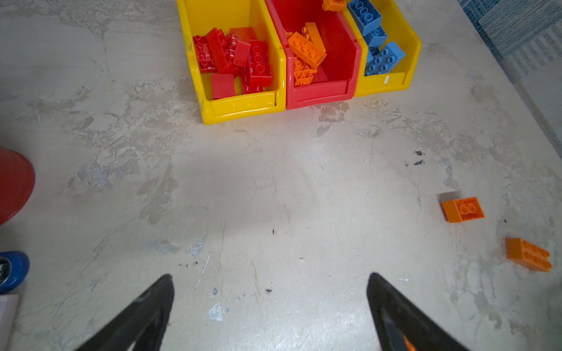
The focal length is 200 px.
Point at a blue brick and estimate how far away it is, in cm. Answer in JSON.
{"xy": [391, 55], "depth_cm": 32.2}
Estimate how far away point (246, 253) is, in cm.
24.6
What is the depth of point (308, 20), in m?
0.360
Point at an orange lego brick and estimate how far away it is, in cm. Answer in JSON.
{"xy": [463, 210], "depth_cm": 30.6}
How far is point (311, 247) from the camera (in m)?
0.263
